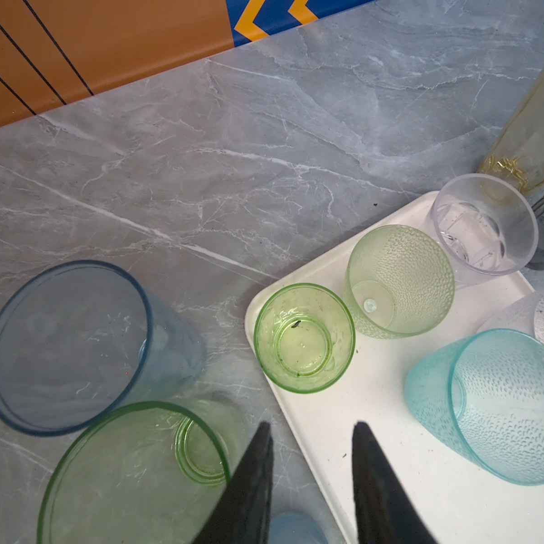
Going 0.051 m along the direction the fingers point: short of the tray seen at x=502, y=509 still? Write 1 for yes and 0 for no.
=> 1
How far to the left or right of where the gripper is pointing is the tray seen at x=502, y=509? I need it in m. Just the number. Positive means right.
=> 0.163
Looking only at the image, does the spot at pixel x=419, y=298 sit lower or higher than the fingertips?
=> higher
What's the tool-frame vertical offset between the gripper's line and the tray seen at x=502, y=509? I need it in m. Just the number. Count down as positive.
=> 0.203
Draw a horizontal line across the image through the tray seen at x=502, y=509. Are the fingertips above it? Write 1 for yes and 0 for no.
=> 1
